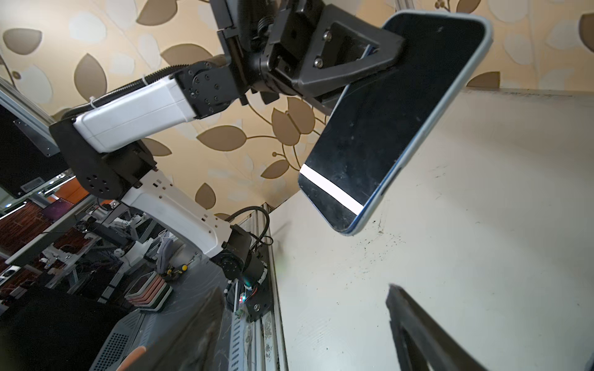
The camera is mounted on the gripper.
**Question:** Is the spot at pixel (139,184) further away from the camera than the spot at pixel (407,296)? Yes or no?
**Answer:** Yes.

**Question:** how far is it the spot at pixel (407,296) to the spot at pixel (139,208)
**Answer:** About 443 millimeters.

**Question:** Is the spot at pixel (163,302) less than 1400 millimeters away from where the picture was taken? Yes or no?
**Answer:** Yes.

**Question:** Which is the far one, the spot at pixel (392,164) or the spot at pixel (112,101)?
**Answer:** the spot at pixel (112,101)

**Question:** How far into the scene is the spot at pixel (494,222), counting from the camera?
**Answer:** Roughly 324 millimeters.

